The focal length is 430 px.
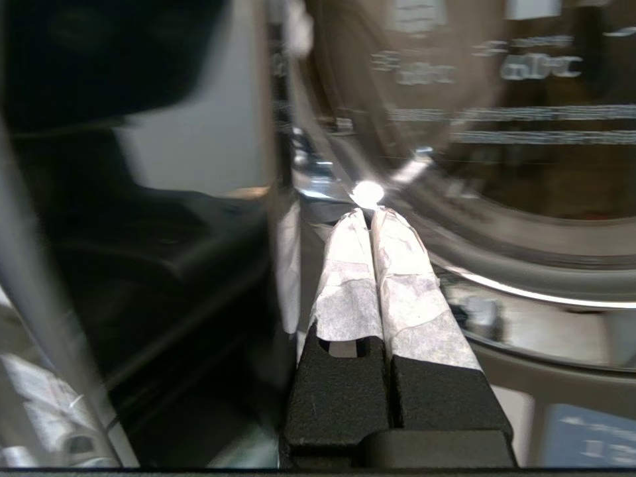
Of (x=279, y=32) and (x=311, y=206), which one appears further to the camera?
(x=311, y=206)

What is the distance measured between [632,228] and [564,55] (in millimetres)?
122

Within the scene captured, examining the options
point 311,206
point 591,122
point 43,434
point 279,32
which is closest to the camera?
point 591,122

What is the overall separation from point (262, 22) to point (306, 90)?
0.196 feet

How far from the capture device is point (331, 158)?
36.3cm

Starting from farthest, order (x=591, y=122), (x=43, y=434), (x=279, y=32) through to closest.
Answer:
1. (x=43, y=434)
2. (x=279, y=32)
3. (x=591, y=122)

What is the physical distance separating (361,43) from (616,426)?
354 mm

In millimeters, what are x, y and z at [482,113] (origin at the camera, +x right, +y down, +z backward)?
(113, -86, -293)

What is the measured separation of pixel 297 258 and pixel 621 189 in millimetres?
279

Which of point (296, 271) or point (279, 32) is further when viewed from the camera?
point (296, 271)

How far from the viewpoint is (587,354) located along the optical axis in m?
0.316

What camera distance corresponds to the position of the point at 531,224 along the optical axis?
0.998 ft

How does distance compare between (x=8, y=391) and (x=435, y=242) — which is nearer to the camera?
(x=435, y=242)

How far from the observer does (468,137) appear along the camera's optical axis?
0.304 m

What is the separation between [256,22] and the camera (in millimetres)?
334

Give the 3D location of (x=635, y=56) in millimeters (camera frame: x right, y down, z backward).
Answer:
(185, -106, -244)

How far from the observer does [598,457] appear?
347 mm

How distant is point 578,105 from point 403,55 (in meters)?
0.119

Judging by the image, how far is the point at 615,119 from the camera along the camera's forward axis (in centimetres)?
26.1

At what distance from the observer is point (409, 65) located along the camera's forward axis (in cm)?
30.4

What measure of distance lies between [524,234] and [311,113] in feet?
0.621

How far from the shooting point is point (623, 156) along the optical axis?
0.875ft

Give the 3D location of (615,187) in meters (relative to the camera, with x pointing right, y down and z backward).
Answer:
(0.194, -0.034, -0.275)
